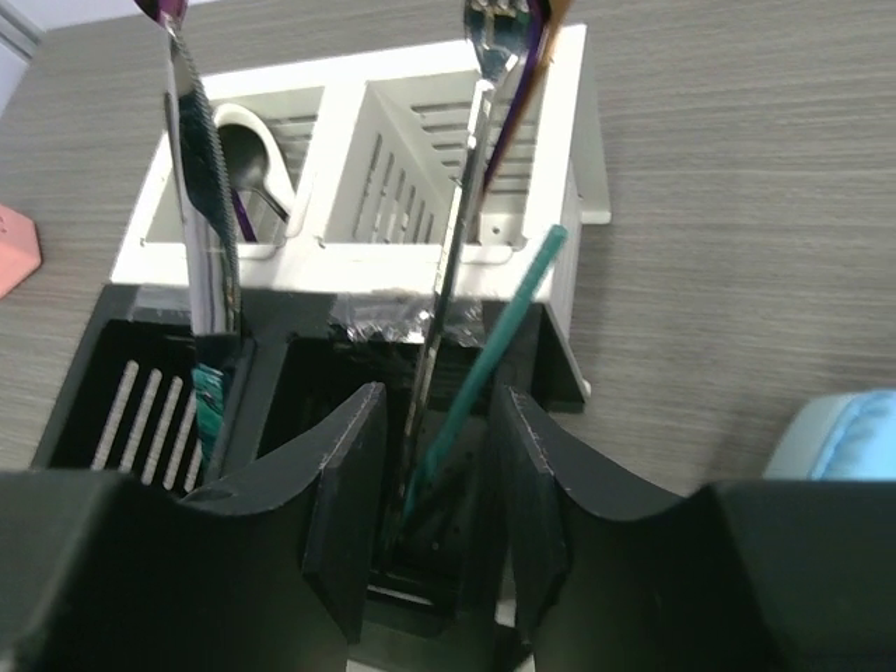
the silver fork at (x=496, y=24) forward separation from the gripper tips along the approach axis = 117 mm.
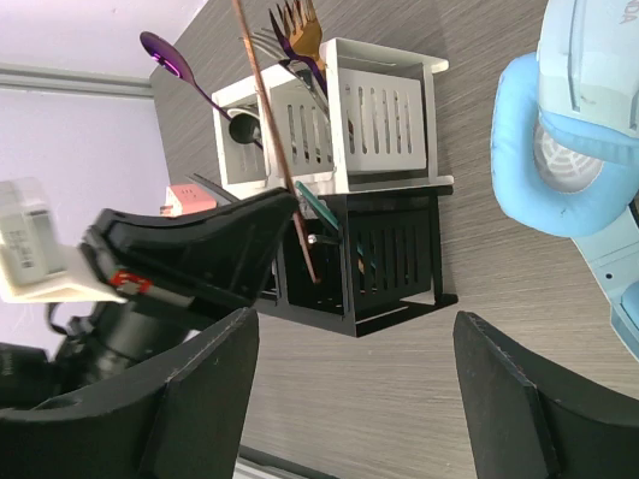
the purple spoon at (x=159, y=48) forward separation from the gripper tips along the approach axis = 326 mm.
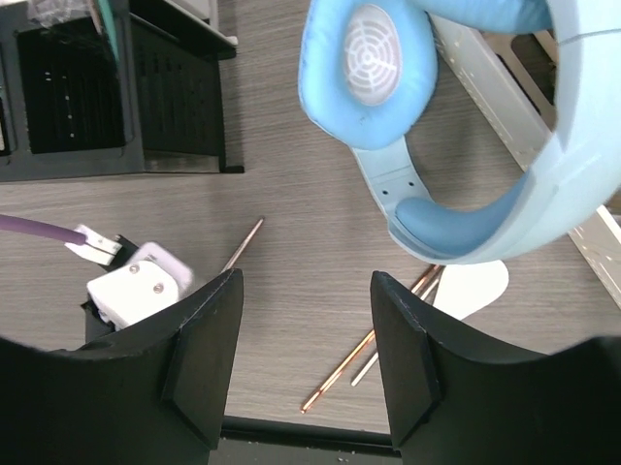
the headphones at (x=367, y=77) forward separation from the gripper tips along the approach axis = 166 mm.
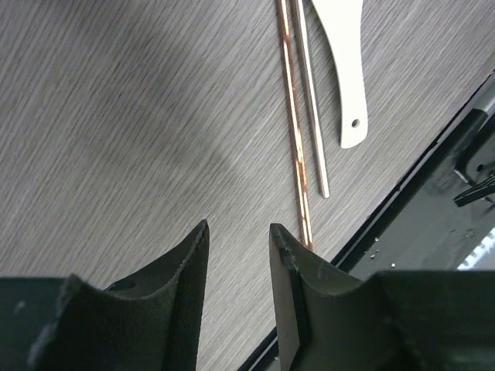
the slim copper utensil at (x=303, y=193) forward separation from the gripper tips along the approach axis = 44 mm.
